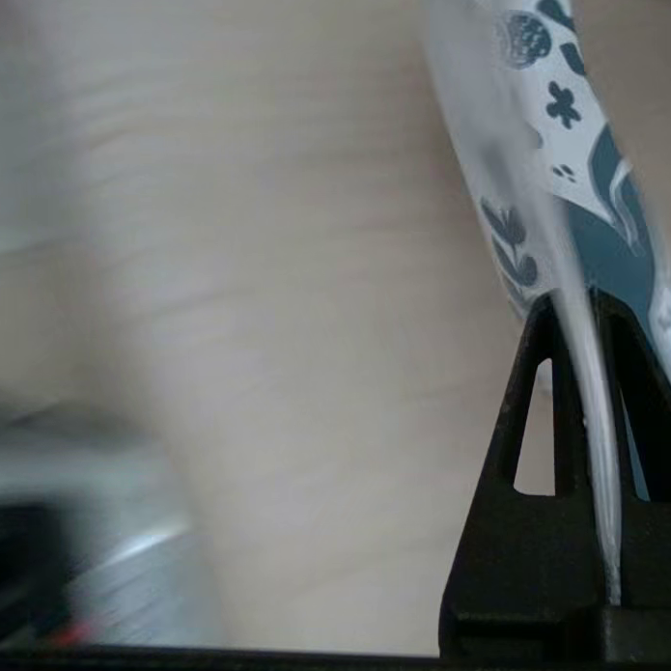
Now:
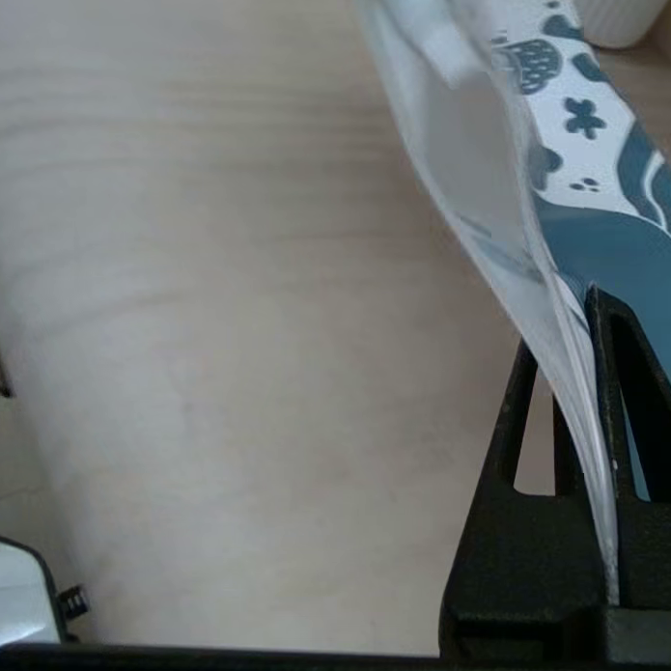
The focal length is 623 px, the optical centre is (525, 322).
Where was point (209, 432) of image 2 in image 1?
[267, 416]
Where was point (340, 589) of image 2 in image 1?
[368, 566]
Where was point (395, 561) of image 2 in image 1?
[420, 544]
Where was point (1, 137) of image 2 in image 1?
[107, 142]
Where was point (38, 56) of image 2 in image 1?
[135, 61]
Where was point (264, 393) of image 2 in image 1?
[316, 381]
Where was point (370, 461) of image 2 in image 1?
[406, 448]
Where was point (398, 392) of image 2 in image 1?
[438, 382]
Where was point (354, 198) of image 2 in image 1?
[412, 184]
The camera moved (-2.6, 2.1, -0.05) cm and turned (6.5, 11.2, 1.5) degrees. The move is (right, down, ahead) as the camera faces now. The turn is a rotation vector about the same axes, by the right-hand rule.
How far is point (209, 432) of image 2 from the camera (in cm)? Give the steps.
Match in image 1: (267, 416)
Lens distortion: small
Without the rotation = (267, 416) rotated by (-6.5, -11.2, -1.5) degrees = (104, 515)
Shift in x = 104 - 209 = -105 px
Pixels from centre = 104 - 525 = -421 px
Depth = (focal length * move right - pixels from centre * move ahead) / shift = (623 * (-2.6) - (-421) * (-0.05)) / (-105) = (-1619.8 - 21.05) / (-105) = -1640.85 / (-105) = 15.6 cm
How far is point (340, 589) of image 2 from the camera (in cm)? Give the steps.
Match in image 1: (368, 566)
Lens distortion: small
Without the rotation = (368, 566) rotated by (-6.5, -11.2, -1.5) degrees = (225, 681)
Shift in x = 225 - 340 = -115 px
Pixels from centre = 225 - 525 = -300 px
Depth = (focal length * move right - pixels from centre * move ahead) / shift = (623 * (-2.6) - (-300) * (-0.05)) / (-115) = (-1619.8 - 15) / (-115) = -1634.8 / (-115) = 14.2 cm
